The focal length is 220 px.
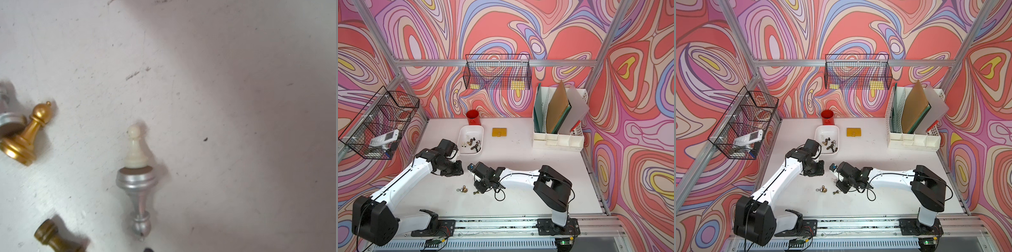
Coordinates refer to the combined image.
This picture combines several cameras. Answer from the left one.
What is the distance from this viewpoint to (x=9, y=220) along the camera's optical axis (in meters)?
0.123

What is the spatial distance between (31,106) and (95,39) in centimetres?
6.5

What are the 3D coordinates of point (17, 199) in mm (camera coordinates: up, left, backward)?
(-47, 102, -126)

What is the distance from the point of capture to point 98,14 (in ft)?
0.504

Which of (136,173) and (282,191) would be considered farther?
(282,191)

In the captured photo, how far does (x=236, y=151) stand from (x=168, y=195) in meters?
0.050

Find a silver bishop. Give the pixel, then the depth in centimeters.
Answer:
(137,192), 12.2 centimeters

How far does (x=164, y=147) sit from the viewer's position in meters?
0.146

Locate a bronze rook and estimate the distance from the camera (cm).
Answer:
[54,237], 11.8 cm

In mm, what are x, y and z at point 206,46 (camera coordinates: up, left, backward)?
(50, -24, -160)

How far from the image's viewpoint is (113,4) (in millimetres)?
156

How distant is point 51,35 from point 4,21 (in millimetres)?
42

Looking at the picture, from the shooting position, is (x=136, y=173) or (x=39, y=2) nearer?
(x=136, y=173)

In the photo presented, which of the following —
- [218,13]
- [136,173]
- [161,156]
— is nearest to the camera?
[136,173]

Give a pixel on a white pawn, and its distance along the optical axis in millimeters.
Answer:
(135,150), 133 millimeters

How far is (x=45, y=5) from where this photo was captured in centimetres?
14.9

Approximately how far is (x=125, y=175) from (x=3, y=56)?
0.126m

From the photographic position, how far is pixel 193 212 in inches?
5.59

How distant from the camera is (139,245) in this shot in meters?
0.134

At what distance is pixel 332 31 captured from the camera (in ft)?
0.564
